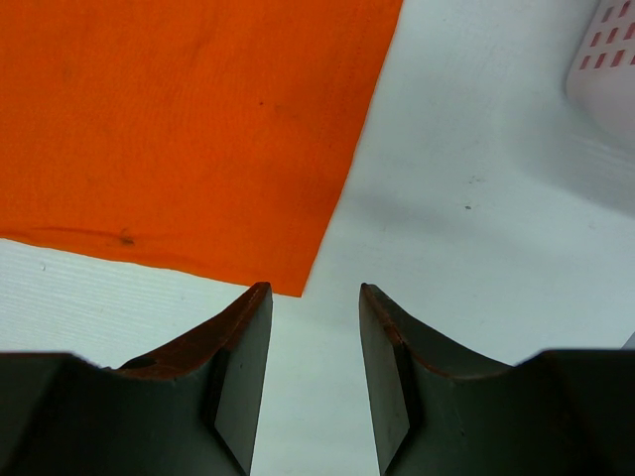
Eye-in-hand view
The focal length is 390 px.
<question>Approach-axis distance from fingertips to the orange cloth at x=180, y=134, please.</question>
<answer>Roughly 9 centimetres.</answer>
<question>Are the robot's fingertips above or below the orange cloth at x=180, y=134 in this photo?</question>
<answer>Below.</answer>
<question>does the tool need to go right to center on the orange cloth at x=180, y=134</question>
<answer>No.</answer>
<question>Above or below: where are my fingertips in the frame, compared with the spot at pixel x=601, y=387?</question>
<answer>Above.</answer>
